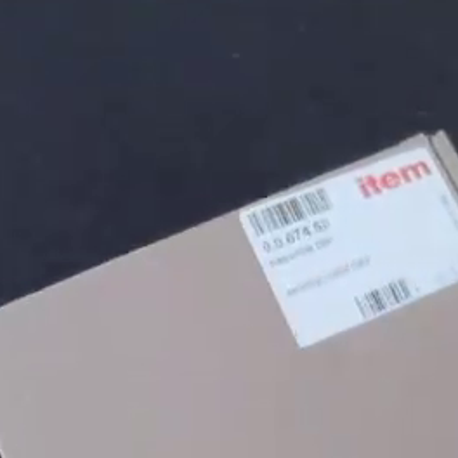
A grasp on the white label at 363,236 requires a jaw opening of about 1.8 inches.
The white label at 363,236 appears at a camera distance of 11.1 inches.
